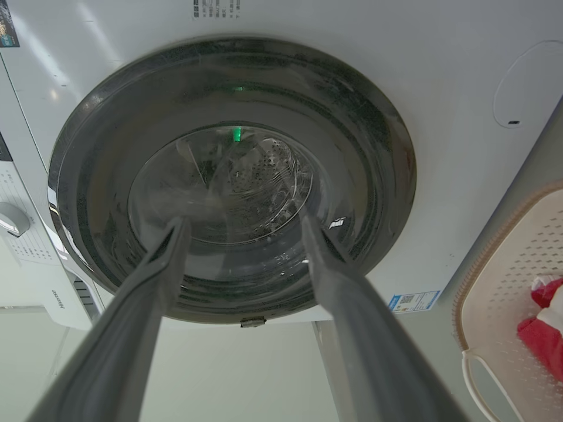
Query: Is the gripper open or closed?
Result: The gripper is open, with a gap between its two fingers.
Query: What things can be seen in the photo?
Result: A white front-loading washing machine with a round glass door, a perforated basket with red and white fabric in it, and two gripper fingers are in view.
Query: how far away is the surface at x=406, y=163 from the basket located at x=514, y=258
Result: roughly 8.2 in
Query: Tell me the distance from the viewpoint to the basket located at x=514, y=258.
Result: roughly 16.9 in
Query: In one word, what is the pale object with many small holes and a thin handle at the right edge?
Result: Basket
